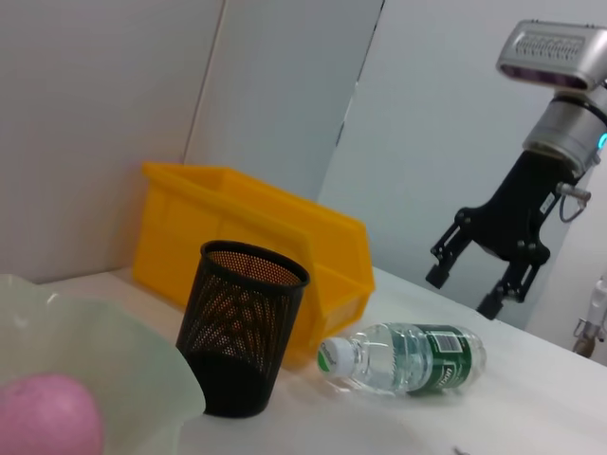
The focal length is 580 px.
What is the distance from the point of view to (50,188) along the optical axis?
0.484 meters

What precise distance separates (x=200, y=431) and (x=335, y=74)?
2.061 feet

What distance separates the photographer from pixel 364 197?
98.8 centimetres

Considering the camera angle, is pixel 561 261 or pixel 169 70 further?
pixel 561 261

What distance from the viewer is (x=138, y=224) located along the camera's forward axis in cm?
60.3

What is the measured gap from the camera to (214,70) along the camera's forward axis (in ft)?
2.022

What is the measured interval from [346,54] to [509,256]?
52.6 cm

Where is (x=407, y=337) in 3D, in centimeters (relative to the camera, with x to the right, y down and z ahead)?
(9.7, 9.6, 50.9)

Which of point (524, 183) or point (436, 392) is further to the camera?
point (436, 392)

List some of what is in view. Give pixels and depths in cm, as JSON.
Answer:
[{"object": "bottle", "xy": [408, 356], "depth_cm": 49.9}]

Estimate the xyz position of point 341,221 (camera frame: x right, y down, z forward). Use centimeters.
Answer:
(4.7, -0.8, 60.3)

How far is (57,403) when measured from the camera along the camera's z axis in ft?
0.887

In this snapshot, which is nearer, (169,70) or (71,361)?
(71,361)

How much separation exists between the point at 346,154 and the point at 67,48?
1.965ft

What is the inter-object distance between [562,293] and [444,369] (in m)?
2.206

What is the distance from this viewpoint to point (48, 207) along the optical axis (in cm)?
49.0

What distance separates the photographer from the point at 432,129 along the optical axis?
0.937 m

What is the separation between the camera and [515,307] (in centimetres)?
93.9
